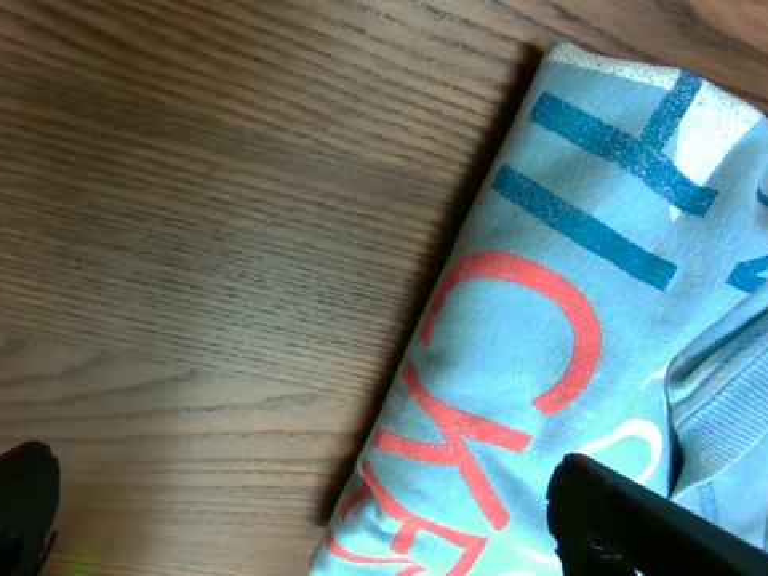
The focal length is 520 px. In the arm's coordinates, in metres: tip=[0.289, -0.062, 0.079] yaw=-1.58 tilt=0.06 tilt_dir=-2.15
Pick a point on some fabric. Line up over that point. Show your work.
Fabric: at (613, 344)
Where the gripper would land: (292, 265)
Offset right in the image ≈ 0.092 m
Offset up in the image ≈ -0.009 m
Image right, in the arm's axes = (cos(yaw), sin(yaw)) = (cos(-1.58), sin(-1.58)) = (-0.009, -1.000)
Image up, in the arm's axes = (-sin(yaw), cos(yaw)) = (1.000, -0.009)
Move = offset right × image right + offset up × image up = 0.092 × (-0.009, -1.000) + (-0.009) × (1.000, -0.009) = (-0.010, -0.092) m
Goal = tip + move = (0.289, -0.062) + (-0.010, -0.092) = (0.279, -0.154) m
Distance to move = √((-0.010)² + (-0.092)²) = 0.093 m
Lined up to begin with (within 0.02 m)? 0.093 ≥ 0.02, so no
